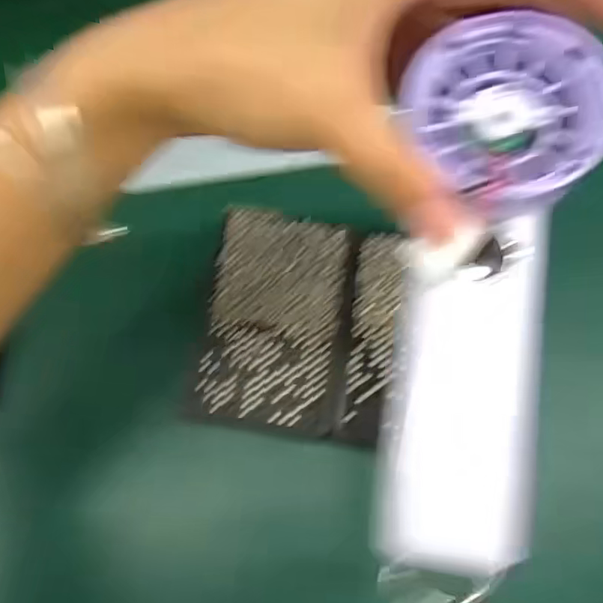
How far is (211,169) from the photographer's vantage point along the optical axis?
1.384 feet

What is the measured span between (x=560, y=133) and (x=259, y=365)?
0.205 meters

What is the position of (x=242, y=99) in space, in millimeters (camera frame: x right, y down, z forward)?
(-19, -64, 173)

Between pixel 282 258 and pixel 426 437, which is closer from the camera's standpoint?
pixel 426 437

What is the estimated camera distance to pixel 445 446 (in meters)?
0.178

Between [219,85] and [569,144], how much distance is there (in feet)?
0.382

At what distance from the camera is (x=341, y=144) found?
0.176 meters

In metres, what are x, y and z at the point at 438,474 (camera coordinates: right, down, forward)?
(0.045, 0.057, 0.177)

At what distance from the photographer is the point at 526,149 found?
18.7 centimetres

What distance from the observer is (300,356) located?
330 millimetres

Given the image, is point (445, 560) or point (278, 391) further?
point (278, 391)

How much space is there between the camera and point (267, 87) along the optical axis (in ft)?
0.562

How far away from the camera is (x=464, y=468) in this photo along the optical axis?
17.7cm

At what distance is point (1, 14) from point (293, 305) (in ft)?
2.283

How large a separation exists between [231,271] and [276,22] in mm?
192

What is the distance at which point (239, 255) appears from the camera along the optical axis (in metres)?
0.345

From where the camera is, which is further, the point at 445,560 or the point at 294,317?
the point at 294,317

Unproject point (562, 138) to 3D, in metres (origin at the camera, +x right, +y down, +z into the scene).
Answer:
(0.086, -0.054, 0.186)

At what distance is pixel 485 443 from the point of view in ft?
0.579

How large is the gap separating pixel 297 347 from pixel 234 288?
0.055 metres

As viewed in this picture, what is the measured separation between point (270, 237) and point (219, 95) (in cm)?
17.8
